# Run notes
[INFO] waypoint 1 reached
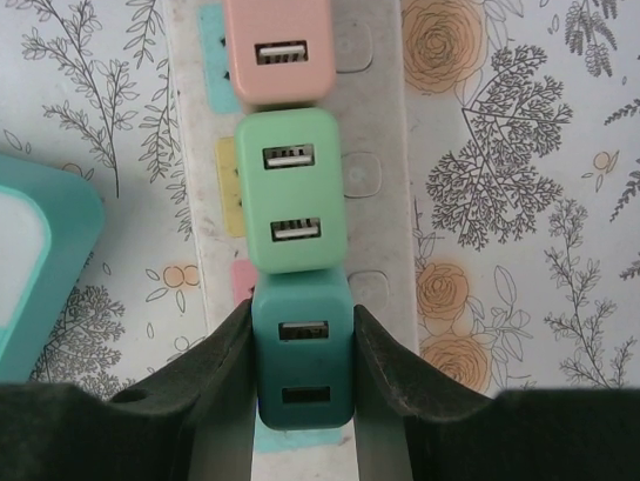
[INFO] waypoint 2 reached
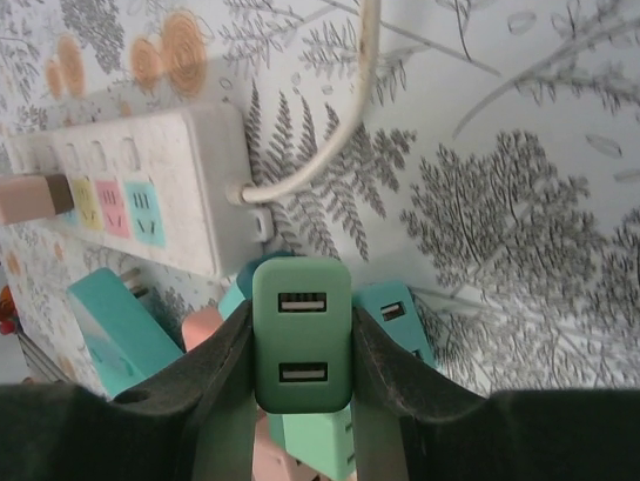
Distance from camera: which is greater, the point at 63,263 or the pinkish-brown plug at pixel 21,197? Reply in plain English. It would be the point at 63,263.
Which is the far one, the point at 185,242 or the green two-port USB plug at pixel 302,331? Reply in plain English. It's the point at 185,242.
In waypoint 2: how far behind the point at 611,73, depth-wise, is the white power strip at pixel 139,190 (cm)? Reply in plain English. Something like 12.5 centimetres.
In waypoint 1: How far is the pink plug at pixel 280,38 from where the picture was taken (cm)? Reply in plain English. 10.4 centimetres, roughly.
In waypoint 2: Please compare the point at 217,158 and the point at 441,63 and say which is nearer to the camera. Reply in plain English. The point at 441,63 is closer.
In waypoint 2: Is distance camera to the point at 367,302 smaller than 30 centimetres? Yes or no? Yes.
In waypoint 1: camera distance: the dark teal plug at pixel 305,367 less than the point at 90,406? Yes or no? No.
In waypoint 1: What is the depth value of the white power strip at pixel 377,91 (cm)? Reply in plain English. Roughly 15.1 centimetres from the viewpoint.
